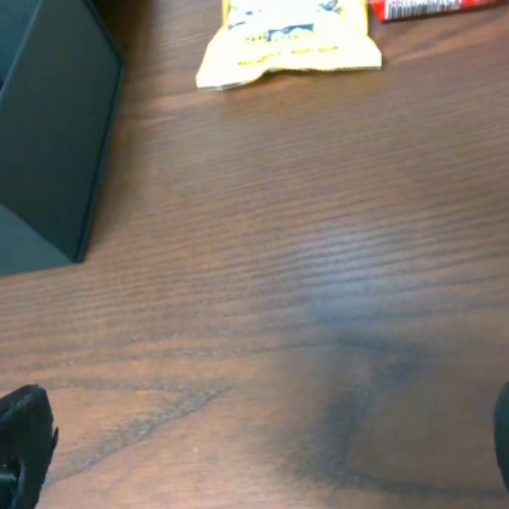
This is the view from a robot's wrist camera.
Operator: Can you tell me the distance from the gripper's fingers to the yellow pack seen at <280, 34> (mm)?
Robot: 246 mm
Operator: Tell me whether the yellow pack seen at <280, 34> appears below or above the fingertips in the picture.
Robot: above
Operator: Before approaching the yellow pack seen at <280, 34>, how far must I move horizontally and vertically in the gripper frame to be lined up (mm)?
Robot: right 7 mm; up 76 mm
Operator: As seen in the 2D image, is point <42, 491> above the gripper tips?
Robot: no
